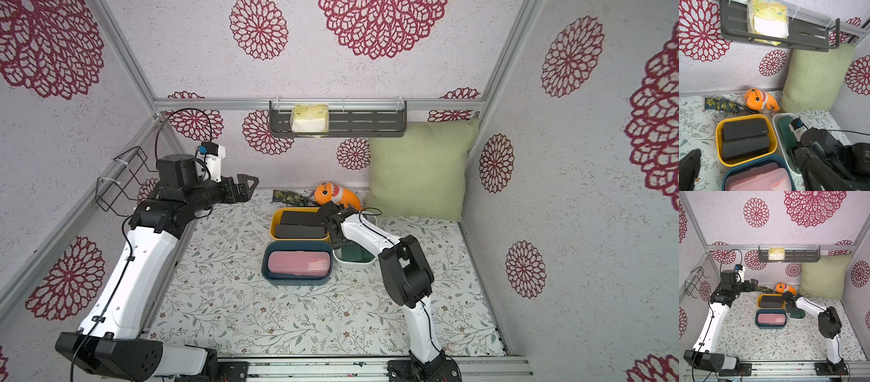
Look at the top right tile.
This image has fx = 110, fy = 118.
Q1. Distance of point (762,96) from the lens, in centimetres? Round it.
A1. about 53 centimetres

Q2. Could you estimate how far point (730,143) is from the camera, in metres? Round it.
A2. about 0.37 metres

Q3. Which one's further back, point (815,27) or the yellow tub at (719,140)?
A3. point (815,27)

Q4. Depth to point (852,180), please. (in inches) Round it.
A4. about 10 inches

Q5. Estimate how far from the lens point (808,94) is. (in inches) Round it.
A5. about 23 inches

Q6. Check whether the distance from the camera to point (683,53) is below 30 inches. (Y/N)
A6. Y

